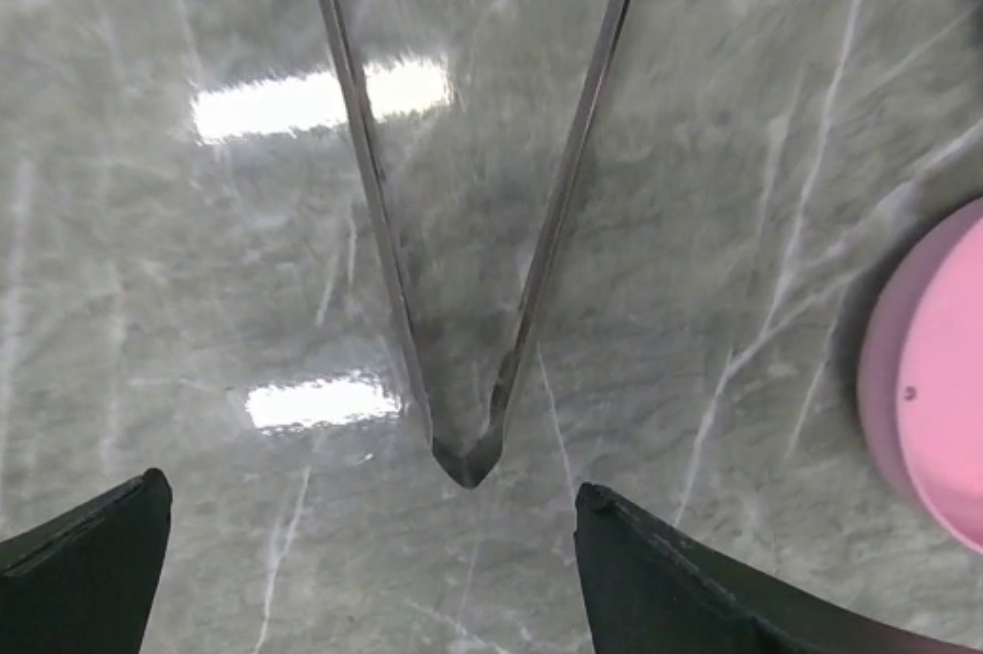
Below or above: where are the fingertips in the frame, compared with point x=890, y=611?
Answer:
above
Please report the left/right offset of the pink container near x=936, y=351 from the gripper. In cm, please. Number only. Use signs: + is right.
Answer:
+16.7
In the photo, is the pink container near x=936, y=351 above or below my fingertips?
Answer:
above
